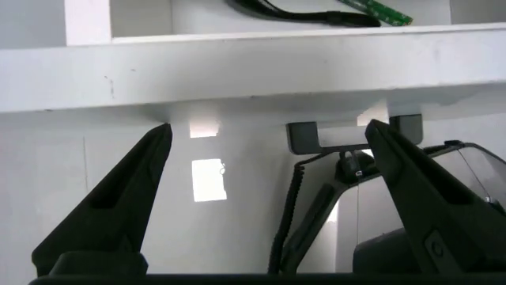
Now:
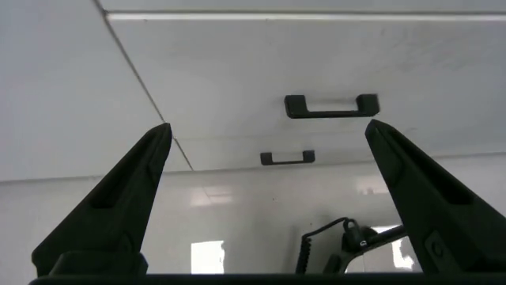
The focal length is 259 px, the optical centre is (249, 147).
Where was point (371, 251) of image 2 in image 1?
[367, 182]
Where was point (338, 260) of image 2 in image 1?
[331, 189]
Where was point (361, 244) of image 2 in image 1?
[357, 174]
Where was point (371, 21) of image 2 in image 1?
out of view
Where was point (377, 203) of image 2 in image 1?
hidden
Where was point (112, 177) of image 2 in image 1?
on the gripper
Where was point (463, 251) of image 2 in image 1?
on the gripper
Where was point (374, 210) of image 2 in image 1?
hidden
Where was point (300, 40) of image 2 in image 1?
out of view
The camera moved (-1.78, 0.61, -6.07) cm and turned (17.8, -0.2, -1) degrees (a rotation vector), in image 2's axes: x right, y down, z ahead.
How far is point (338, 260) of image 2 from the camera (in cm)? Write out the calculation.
Same point in image 1: (331, 189)
Lens distortion: small
Corrected for the turn = (331, 189) rotated by (-17.8, 0.2, 1) degrees = (339, 281)
Disparity in y = 281 - 260 = 21 px
Pixels from centre = 281 - 147 = 134 px
Depth = (focal length * move down - pixels from centre * move ahead) / disparity = (259 * 0.61 - 134 * (-6.07)) / 21 = (157.99 - (-813.38)) / 21 = 971.37 / 21 = 46.3 cm
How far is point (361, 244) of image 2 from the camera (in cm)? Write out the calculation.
Same point in image 1: (357, 174)
Lens distortion: small
Corrected for the turn = (357, 174) rotated by (-17.8, 0.2, 1) degrees = (366, 263)
Disparity in y = 263 - 244 = 19 px
Pixels from centre = 263 - 147 = 116 px
Depth = (focal length * move down - pixels from centre * move ahead) / disparity = (259 * 0.61 - 116 * (-6.07)) / 19 = (157.99 - (-704.12)) / 19 = 862.11 / 19 = 45.4 cm
